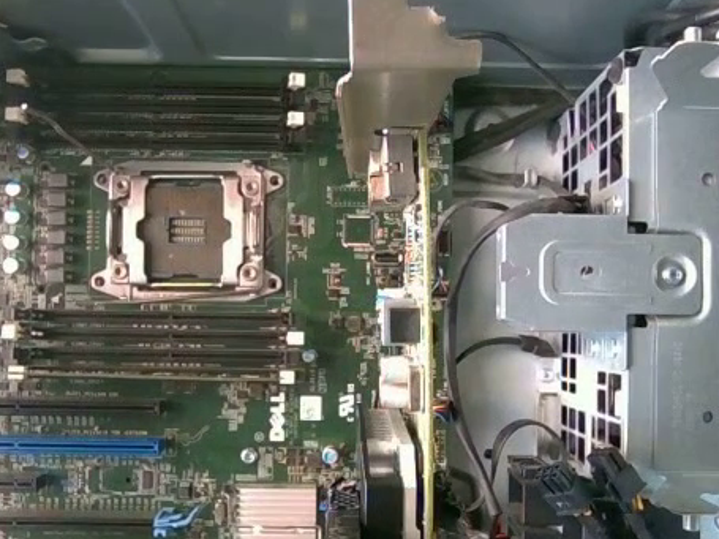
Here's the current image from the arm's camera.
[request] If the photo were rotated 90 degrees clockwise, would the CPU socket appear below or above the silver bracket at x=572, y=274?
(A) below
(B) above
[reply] B
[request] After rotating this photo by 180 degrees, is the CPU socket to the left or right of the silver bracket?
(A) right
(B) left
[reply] A
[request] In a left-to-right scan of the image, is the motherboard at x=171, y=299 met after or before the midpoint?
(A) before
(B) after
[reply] A
